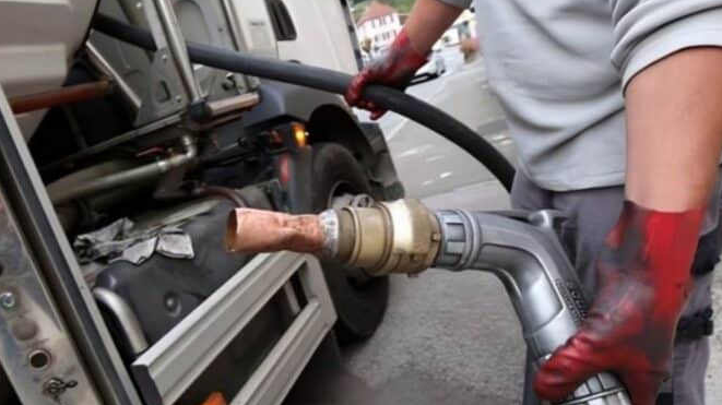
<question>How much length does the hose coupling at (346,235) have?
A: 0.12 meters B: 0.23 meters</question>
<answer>B</answer>
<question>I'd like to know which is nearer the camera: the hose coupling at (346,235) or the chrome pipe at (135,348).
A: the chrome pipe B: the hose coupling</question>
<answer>B</answer>
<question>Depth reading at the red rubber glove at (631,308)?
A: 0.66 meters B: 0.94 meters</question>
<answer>A</answer>
